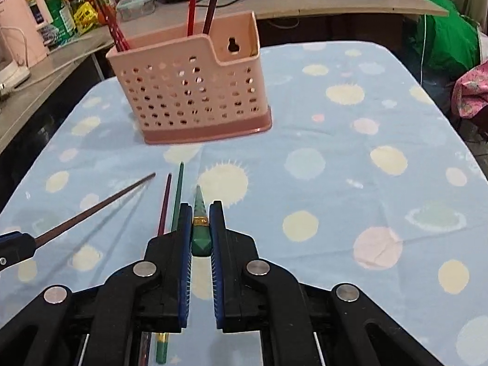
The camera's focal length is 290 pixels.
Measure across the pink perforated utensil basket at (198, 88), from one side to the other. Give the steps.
Actual size ≈ 15.9 cm
Edges: (178, 25), (200, 141)
Apparent size = √((200 - 178)² + (141 - 25)²) = 118 px
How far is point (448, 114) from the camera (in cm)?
84.5
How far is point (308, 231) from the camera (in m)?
0.25
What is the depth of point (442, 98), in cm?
81.8
